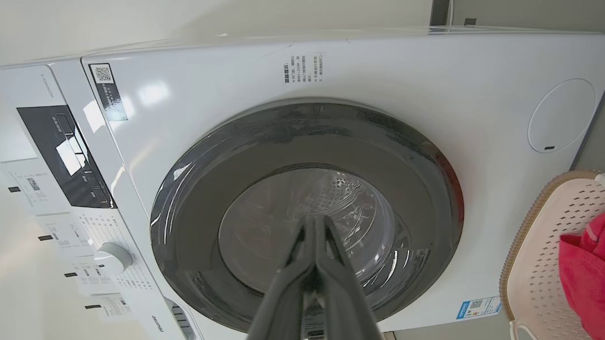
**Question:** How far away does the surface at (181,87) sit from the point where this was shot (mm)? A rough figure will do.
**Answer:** 365

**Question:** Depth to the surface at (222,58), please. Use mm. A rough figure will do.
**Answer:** 354

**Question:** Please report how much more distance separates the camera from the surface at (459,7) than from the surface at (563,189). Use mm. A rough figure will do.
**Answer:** 473

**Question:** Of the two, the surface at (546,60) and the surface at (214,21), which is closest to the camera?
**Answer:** surface at (546,60)

